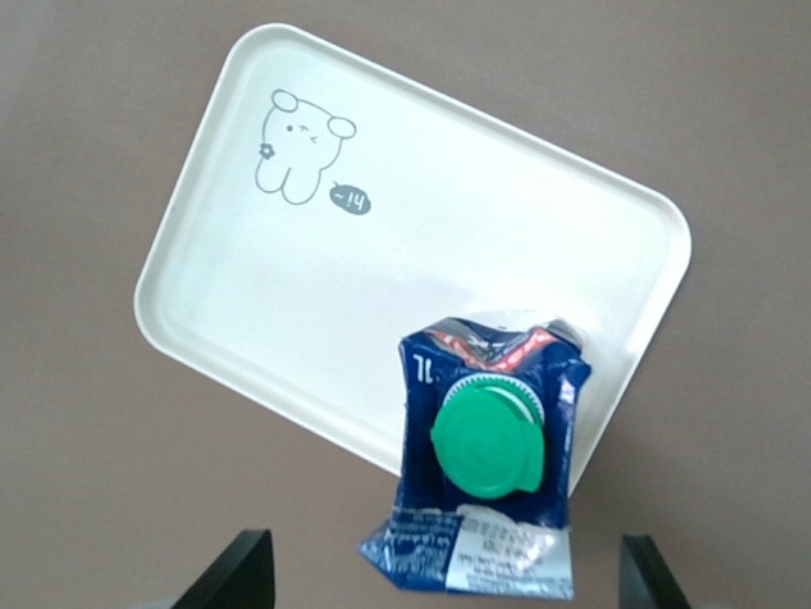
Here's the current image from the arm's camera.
Which direction, left or right, aligns the end effector with the green cap? Return JSON. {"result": "right"}
How far does the TCP still need to travel forward to reach the level of the green cap? (in inches) Return JSON. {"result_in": 1.6}
